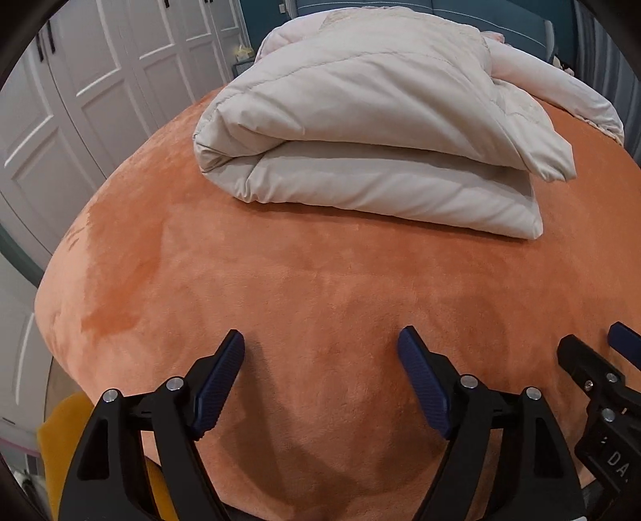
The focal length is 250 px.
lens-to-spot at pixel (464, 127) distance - 0.101 metres
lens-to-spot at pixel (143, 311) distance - 0.146 metres
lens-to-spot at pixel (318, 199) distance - 0.166 metres
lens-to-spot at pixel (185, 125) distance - 0.369 metres
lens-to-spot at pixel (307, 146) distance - 0.154 metres
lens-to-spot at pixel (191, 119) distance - 0.387 metres
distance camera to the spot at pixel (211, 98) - 0.468 metres
